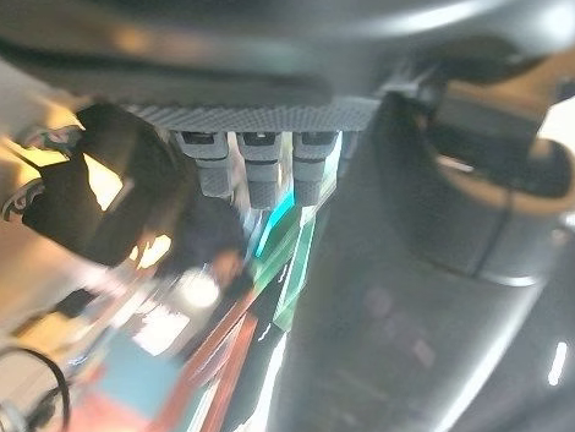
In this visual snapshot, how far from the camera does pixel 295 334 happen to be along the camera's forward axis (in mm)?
73

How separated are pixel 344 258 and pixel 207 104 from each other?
0.034m

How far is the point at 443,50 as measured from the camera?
1.92 inches

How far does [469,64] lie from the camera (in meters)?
0.050

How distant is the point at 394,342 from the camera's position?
58mm

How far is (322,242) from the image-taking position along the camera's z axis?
66mm

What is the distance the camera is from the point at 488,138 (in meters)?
0.050

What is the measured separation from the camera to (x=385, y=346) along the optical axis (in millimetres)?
59

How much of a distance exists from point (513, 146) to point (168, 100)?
0.053 m

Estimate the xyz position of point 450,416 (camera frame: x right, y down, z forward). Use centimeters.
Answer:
(2.9, 3.6, 6.4)

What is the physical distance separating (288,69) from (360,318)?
40 mm

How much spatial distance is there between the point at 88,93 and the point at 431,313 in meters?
0.065

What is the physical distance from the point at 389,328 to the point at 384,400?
17 millimetres

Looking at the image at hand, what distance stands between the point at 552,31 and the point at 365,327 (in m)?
0.048

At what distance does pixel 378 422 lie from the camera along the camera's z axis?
2.65 inches

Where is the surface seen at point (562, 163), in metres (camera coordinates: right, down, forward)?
(0.039, -0.007, 0.052)

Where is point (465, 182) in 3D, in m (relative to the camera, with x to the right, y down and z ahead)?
(0.023, -0.004, 0.047)

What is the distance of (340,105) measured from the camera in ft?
0.210
